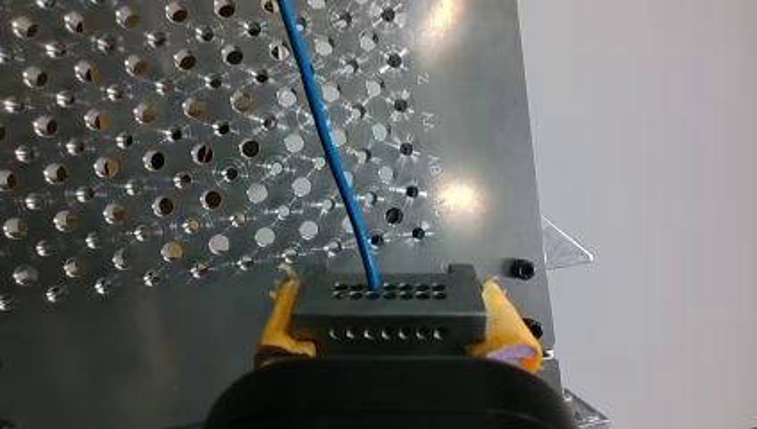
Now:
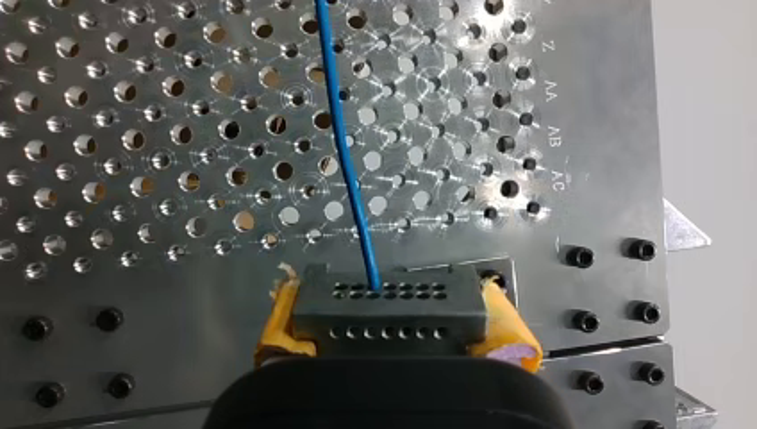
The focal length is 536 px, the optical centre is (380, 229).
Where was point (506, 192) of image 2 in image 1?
[391, 219]
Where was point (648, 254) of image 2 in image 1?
[528, 274]
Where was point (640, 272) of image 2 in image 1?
[522, 291]
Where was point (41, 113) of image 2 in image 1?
out of view
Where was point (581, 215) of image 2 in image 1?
[464, 239]
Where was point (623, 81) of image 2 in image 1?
[498, 111]
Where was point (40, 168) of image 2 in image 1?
out of view
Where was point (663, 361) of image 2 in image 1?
[548, 375]
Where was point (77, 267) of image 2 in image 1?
out of view
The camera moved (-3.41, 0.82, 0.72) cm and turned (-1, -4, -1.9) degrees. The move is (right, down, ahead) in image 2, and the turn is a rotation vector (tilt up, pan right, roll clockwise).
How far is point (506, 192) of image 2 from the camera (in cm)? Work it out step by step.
In image 1: (391, 219)
Lens distortion: small
Without the rotation = (391, 219) rotated by (1, 4, 1.9) degrees = (429, 211)
Shift in x = 429 - 506 = -77 px
Pixels from centre = 429 - 380 = 49 px
Depth = (focal length * move right - pixels from centre * move ahead) / shift = (536 * (-3.41) - 49 * 0.72) / (-77) = (-1827.76 - 35.28) / (-77) = -1863.04 / (-77) = 24.2 cm
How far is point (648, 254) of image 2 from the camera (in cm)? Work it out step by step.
In image 1: (528, 274)
Lens distortion: small
Without the rotation = (528, 274) rotated by (1, 4, 1.9) degrees = (567, 271)
Shift in x = 567 - 648 = -81 px
Pixels from centre = 567 - 380 = 187 px
Depth = (focal length * move right - pixels from centre * move ahead) / shift = (536 * (-3.41) - 187 * 0.72) / (-81) = (-1827.76 - 134.64) / (-81) = -1962.4 / (-81) = 24.2 cm
